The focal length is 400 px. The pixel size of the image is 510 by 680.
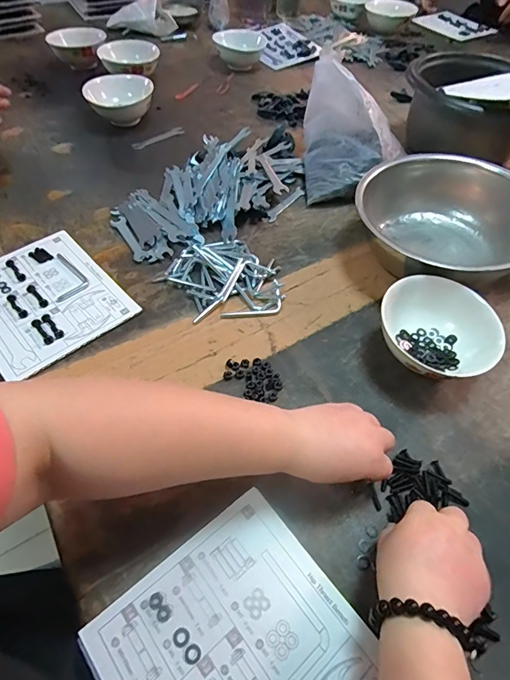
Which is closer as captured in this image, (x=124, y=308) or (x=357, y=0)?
(x=124, y=308)

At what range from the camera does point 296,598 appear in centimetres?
31.9

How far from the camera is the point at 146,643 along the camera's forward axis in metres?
0.30

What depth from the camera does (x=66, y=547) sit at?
1.175 feet

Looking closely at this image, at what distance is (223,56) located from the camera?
1.01 meters

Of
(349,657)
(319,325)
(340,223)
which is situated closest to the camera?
(349,657)

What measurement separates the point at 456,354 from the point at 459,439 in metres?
0.10

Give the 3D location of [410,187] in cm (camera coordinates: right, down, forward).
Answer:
(22.2, -21.9, 57.6)

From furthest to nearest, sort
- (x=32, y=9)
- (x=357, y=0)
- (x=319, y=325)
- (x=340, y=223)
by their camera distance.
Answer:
(x=357, y=0) > (x=32, y=9) > (x=340, y=223) > (x=319, y=325)

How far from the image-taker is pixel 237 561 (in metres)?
0.33

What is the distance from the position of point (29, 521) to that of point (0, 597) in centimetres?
74.8

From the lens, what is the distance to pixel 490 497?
0.39 metres

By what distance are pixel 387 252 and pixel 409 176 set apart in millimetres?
109

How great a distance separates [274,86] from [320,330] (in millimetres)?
798

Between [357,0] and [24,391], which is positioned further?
[357,0]

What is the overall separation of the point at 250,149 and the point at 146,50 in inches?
18.02

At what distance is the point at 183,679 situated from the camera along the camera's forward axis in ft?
0.94

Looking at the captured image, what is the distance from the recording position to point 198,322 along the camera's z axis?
1.677 feet

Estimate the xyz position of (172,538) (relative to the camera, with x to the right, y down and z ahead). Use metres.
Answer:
(-0.074, 0.177, 0.360)

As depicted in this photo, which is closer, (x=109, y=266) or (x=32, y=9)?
(x=109, y=266)

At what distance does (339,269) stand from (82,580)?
0.47 m

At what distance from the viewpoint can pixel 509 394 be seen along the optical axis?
1.531 ft

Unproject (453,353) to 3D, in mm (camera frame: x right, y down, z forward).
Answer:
(234, 16, 474)
